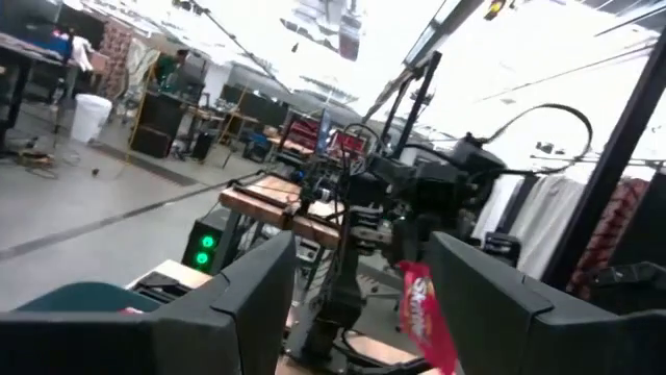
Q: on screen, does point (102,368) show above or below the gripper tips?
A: below
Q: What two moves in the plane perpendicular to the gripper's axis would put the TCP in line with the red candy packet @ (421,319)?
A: right: 61 millimetres / down: 140 millimetres
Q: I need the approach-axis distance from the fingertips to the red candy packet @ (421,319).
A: 129 millimetres
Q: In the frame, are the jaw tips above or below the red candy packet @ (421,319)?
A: above
